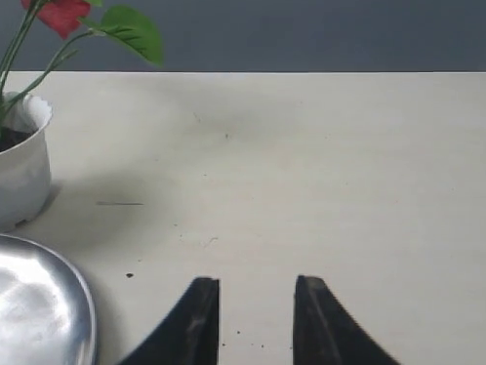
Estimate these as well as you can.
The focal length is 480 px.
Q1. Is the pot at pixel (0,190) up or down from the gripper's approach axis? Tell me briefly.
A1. You'd move down.

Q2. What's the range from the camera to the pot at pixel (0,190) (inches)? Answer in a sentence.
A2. The camera's distance to the pot at pixel (0,190) comes out to 14.9 inches.

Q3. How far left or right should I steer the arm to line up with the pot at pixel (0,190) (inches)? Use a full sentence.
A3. I need to move sideways to line up with the pot at pixel (0,190), and the move is 7.9 inches left.

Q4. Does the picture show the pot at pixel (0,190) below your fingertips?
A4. No.

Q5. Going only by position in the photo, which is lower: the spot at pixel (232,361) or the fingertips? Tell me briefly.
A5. The spot at pixel (232,361) is lower in the photo.

